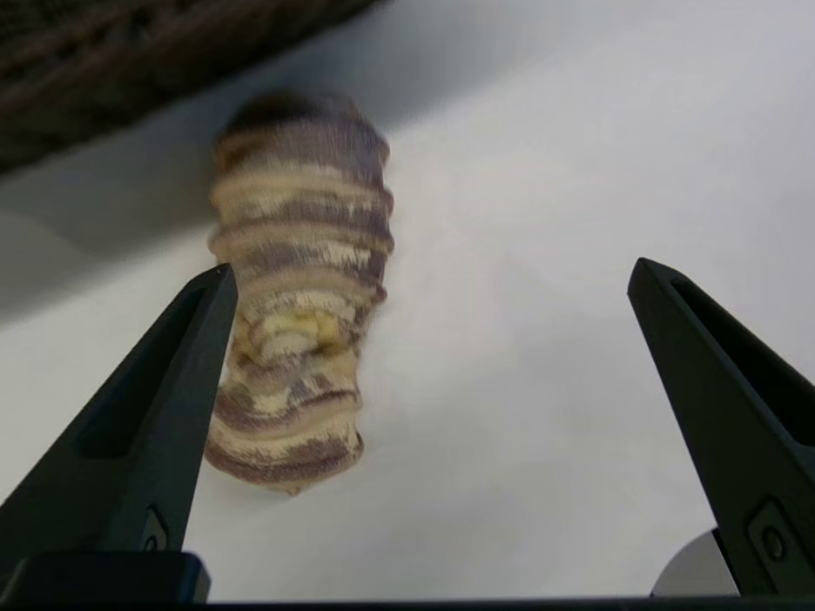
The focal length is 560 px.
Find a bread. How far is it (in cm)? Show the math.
Location: (297, 289)
Edge pixels: (289, 493), (308, 100)
Span in the image = √((308 − 289)² + (493 − 100)²) = 393 px
True span ≈ 14.5 cm
Depth = focal length × true span ÷ span in the image = 560 × 14.5 ÷ 393 = 20.7 cm
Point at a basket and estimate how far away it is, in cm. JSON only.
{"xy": [5, 70], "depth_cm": 13.5}
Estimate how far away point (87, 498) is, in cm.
6.8
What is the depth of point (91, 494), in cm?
6.8
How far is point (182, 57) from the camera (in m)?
0.17
